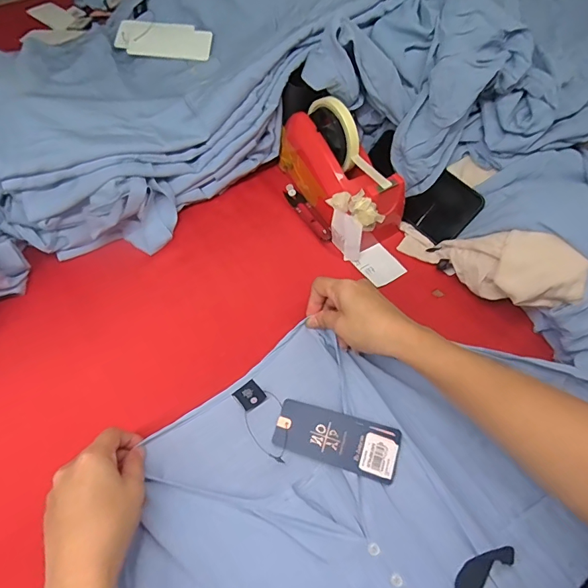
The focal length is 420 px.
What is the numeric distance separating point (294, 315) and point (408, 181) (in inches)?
9.08

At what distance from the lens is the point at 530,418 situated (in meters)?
0.330

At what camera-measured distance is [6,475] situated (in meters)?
0.425

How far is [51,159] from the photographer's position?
18.13 inches

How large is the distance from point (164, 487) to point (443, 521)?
10.07 inches

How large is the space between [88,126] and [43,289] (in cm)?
20.0

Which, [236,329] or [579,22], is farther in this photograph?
[579,22]

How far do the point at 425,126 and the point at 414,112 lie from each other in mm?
24

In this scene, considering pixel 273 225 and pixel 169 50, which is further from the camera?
pixel 169 50

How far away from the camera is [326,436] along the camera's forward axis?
40.8cm

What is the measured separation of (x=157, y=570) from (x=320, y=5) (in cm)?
64.0

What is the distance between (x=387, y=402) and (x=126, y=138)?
1.403ft

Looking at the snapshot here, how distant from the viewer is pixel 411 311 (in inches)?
20.31

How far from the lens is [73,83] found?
551mm

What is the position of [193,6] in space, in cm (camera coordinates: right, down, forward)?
(-14.6, -41.5, 60.6)

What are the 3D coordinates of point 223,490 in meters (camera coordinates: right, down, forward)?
(-0.065, 0.180, 0.384)

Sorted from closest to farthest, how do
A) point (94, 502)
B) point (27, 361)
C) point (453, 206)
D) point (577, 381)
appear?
point (94, 502) → point (577, 381) → point (27, 361) → point (453, 206)

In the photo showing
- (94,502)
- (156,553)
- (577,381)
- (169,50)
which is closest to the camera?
(94,502)

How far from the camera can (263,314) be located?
502 mm

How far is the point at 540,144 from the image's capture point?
0.515 m

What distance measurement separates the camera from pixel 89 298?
0.504 meters

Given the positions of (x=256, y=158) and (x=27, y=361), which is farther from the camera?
(x=256, y=158)

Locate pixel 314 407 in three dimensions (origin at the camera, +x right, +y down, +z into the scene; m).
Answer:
(0.021, 0.115, 0.424)
